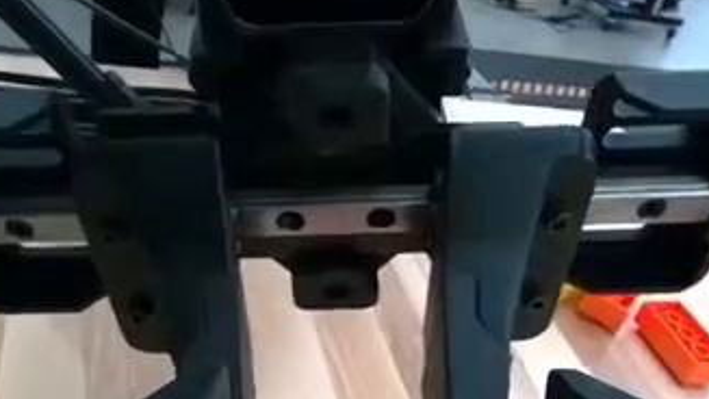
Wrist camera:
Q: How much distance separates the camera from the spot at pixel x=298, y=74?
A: From the lens, the spot at pixel x=298, y=74 is about 0.151 meters away.
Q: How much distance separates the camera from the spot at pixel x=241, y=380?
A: From the lens, the spot at pixel x=241, y=380 is about 0.116 meters away.
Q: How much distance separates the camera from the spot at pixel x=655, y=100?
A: From the lens, the spot at pixel x=655, y=100 is about 0.146 meters away.
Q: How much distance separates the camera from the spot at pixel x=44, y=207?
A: From the lens, the spot at pixel x=44, y=207 is about 0.154 meters away.
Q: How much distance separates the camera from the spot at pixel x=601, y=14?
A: From the lens, the spot at pixel x=601, y=14 is about 4.987 meters away.
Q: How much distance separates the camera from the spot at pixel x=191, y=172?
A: From the lens, the spot at pixel x=191, y=172 is about 0.134 meters away.
